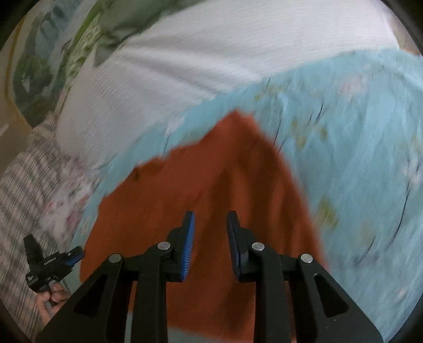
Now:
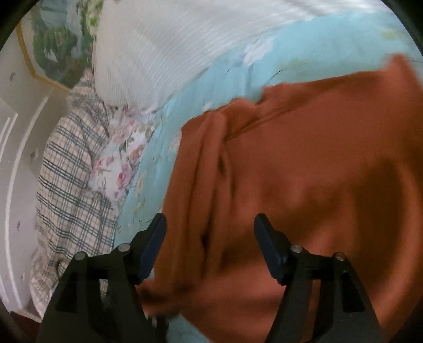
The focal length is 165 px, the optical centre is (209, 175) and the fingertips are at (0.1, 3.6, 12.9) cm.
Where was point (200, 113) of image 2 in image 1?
[132, 170]
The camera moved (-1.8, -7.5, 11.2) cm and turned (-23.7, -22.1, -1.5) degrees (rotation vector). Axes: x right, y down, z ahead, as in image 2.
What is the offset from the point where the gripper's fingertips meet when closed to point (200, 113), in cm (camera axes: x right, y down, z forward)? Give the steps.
In image 1: (132, 170)
Lens distortion: too large to triangulate
Estimated depth ~ 27.8 cm
Right of the camera ~ -1.7 cm
Down from the camera ~ -11.1 cm
From the fingertips = (right, down, depth) - fingertips = (-1.7, -11.1, 27.8) - (0.1, 3.6, 12.9) = (-1.8, -14.7, 14.9) cm
Would the fingertips close on that exact spot? no
